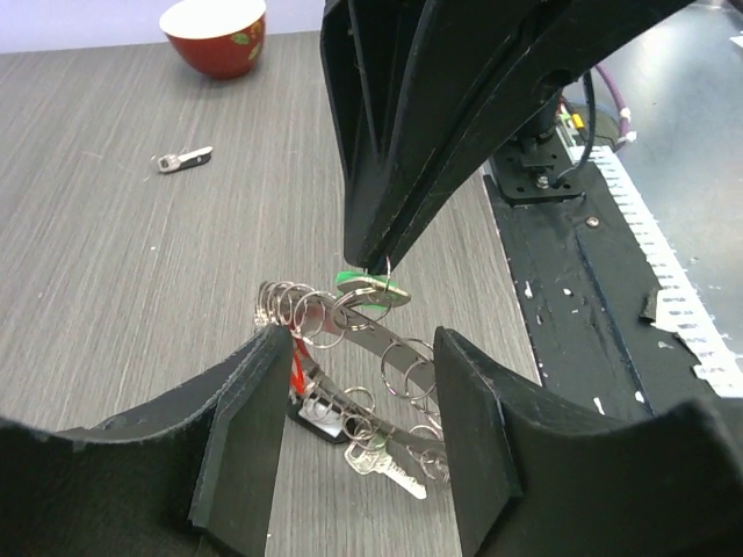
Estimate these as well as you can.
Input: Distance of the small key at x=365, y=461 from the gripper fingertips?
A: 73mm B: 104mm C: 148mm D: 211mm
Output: C
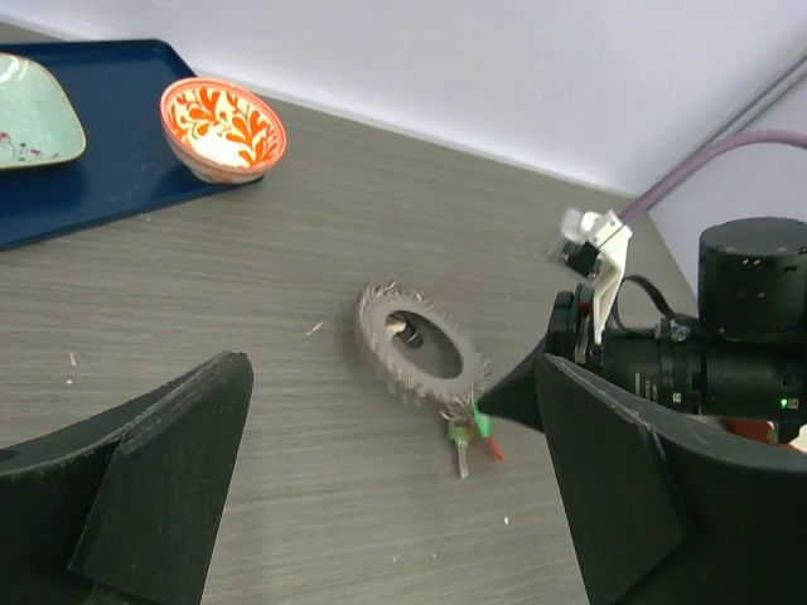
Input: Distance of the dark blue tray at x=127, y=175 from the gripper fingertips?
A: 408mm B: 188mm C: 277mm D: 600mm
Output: A
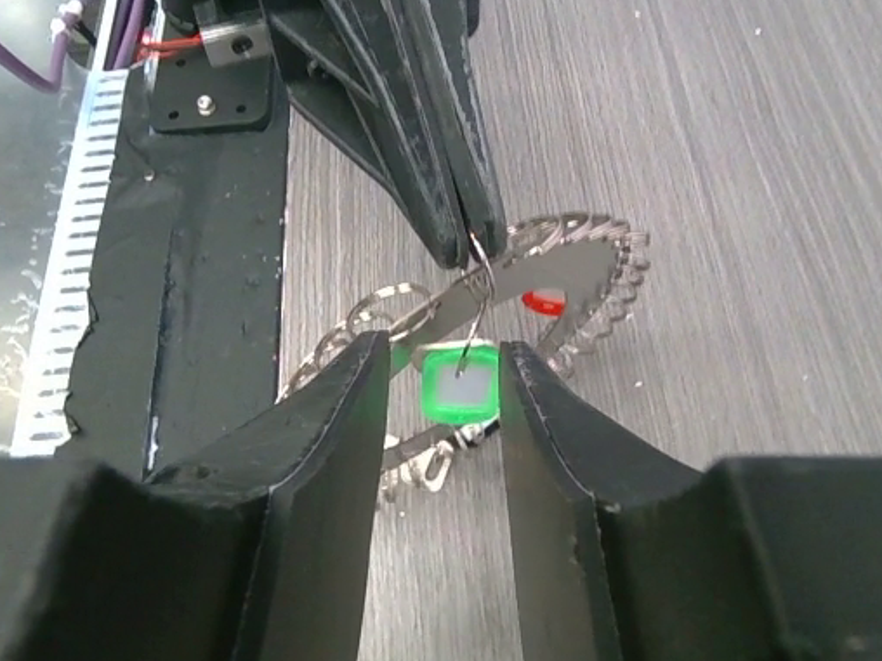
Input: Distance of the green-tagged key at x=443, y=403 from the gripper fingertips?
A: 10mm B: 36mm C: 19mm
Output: B
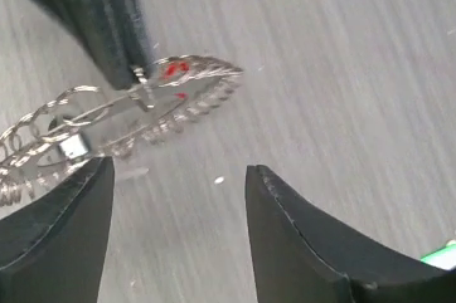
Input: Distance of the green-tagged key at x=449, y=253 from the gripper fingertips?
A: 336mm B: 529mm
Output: A
